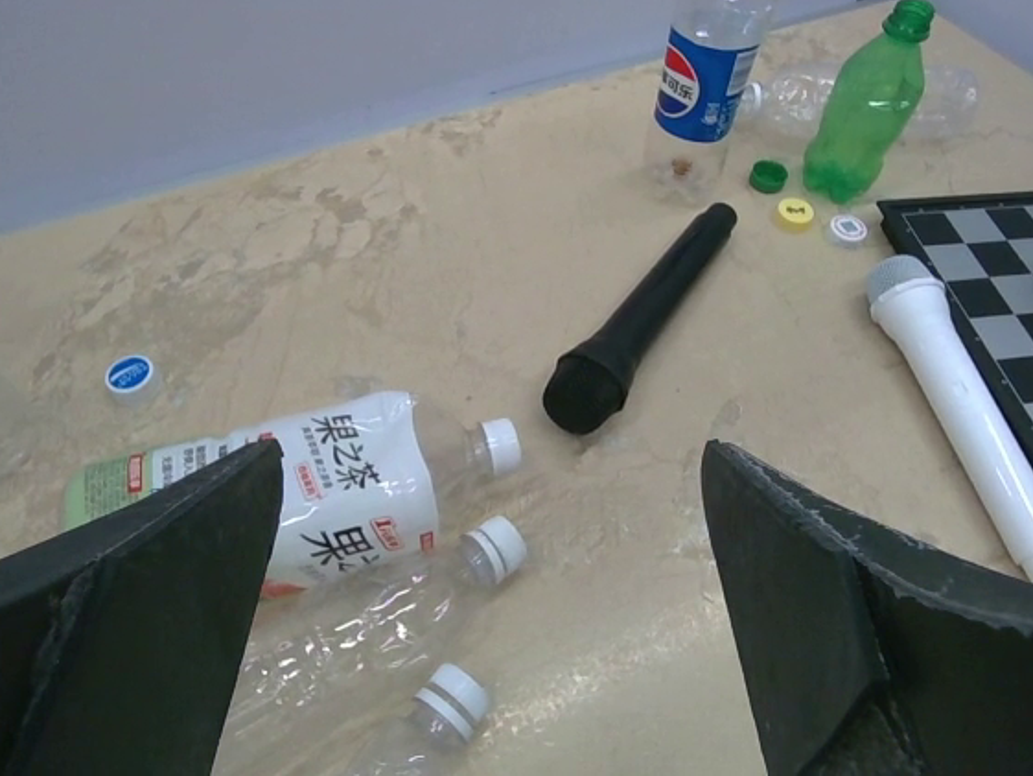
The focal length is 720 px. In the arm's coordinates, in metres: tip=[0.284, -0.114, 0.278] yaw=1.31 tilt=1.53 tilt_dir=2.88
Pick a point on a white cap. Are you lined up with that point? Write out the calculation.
White cap: at (450, 693)
Spot straight below the gripper: (498, 728)
Offset right in the image ≈ -0.021 m
Offset up in the image ≈ 0.006 m
Image right, in the arm's axes = (cos(yaw), sin(yaw)) = (cos(1.31), sin(1.31)) = (0.258, 0.966)
Image up, in the arm's axes = (-sin(yaw), cos(yaw)) = (-0.966, 0.258)
Move = offset right * image right + offset up * image up = -0.021 * (0.258, 0.966) + 0.006 * (-0.966, 0.258) = (-0.011, -0.019) m
Target = tip + move = (0.284, -0.114) + (-0.011, -0.019) = (0.273, -0.133) m
Distance to move = sqrt((-0.011)^2 + (-0.019)^2) = 0.022 m
Lined up (within 0.02 m)? 0.022 >= 0.02, so no
